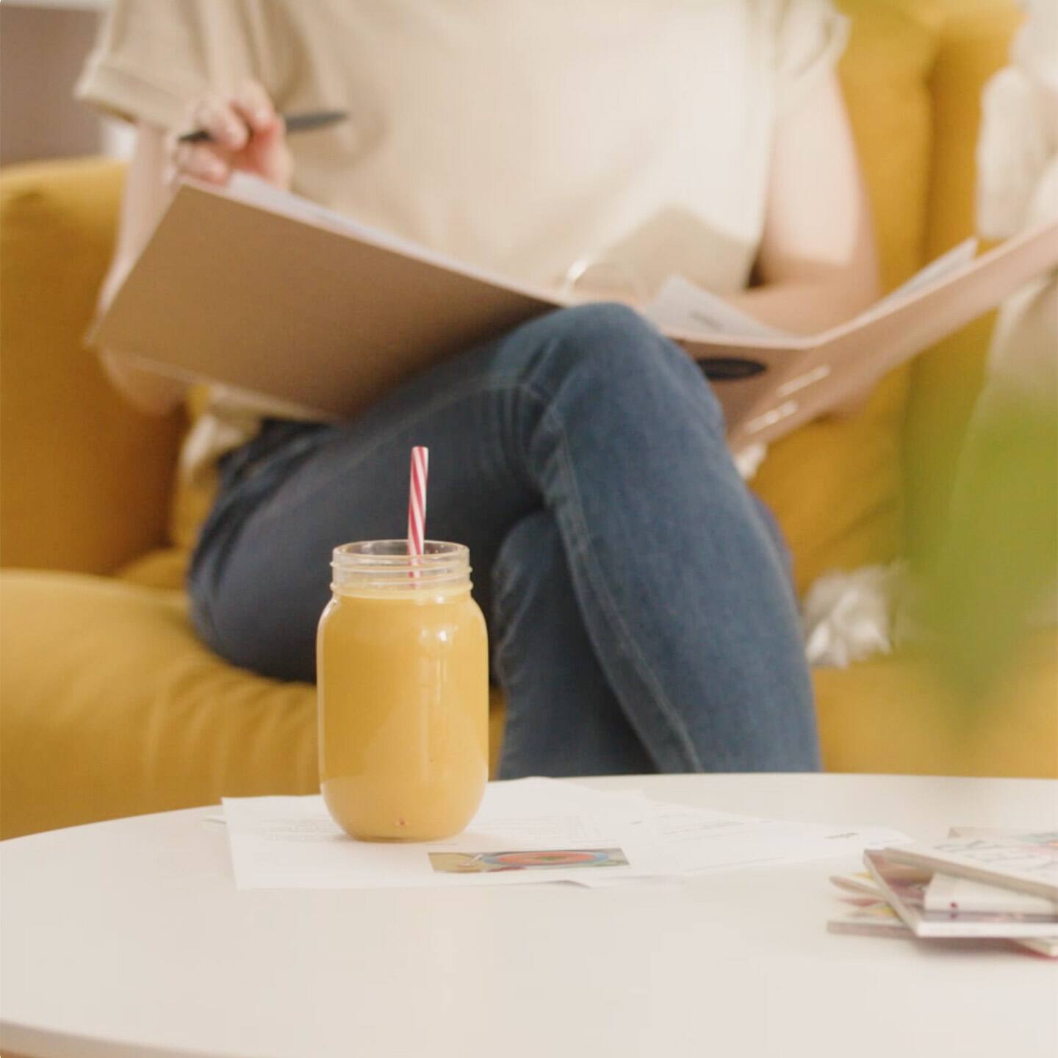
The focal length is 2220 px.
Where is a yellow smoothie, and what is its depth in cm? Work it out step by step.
Pixel: (403, 709)
Edges: (403, 582), (403, 838)
Span in the image = 838 − 582 = 256 px
Physical span ≈ 12.8 cm
Distance = focal length × physical span / span in the image = 2220 × 12.8 / 256 = 111.0 cm
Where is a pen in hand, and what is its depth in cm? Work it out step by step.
Pixel: (289, 123)
Edges: (177, 139), (348, 114)
Span in the image = √((348 − 177)² + (139 − 114)²) = 173 px
Physical span ≈ 14.3 cm
Distance = focal length × physical span / span in the image = 2220 × 14.3 / 173 = 183.5 cm
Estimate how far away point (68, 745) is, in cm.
173.6
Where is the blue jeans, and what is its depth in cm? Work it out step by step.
Pixel: (549, 550)
Edges: (232, 453), (799, 635)
Span in the image = √((799 − 232)² + (635 − 453)²) = 595 px
Physical span ≈ 40.2 cm
Distance = focal length × physical span / span in the image = 2220 × 40.2 / 595 = 150.0 cm
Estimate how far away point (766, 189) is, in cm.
214.2
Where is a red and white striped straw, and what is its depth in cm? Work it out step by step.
Pixel: (417, 500)
Edges: (413, 555), (420, 444)
Span in the image = √((420 − 413)² + (555 − 444)²) = 111 px
Physical span ≈ 5.6 cm
Distance = focal length × physical span / span in the image = 2220 × 5.6 / 111 = 112.0 cm
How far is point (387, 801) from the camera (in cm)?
111.0
